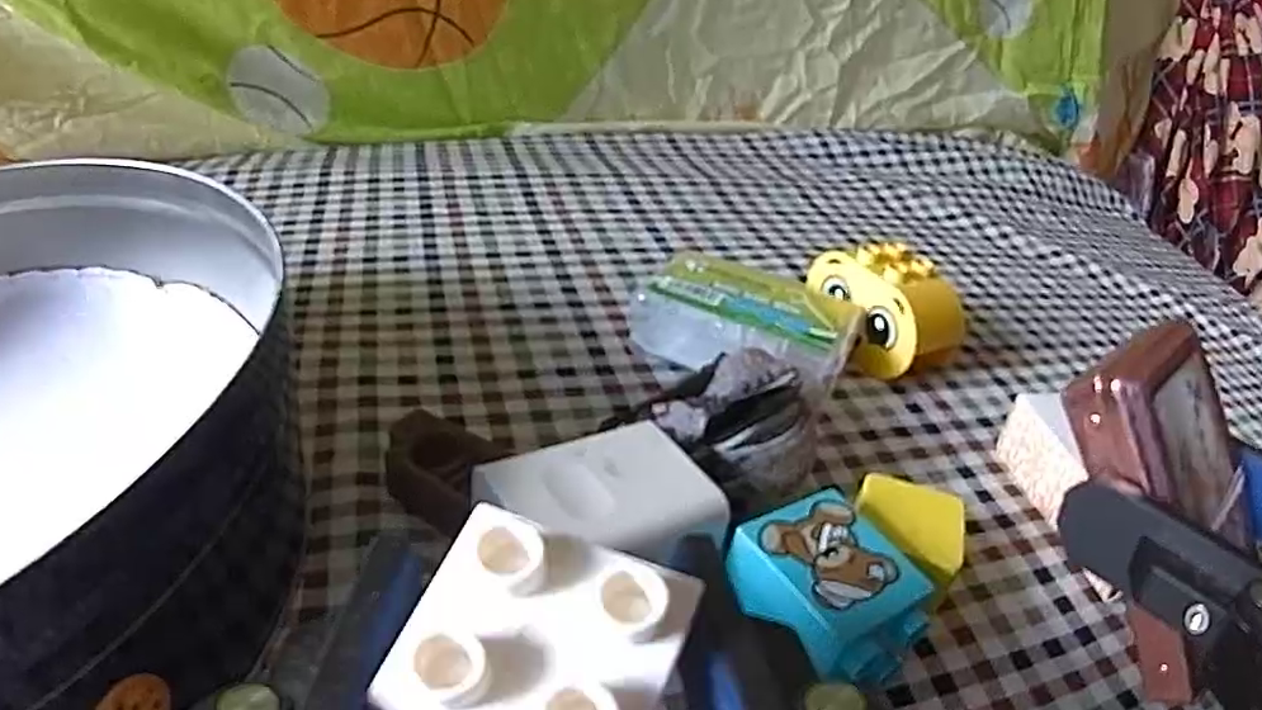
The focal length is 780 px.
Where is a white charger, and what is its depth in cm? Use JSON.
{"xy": [603, 496], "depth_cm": 16.6}
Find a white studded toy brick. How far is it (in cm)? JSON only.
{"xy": [533, 654], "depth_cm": 8.4}
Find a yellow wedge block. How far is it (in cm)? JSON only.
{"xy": [920, 516], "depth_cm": 18.1}
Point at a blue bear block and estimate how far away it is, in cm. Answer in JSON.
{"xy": [831, 591], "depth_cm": 15.2}
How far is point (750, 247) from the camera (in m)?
0.37
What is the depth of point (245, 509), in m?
0.15
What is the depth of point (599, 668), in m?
0.08
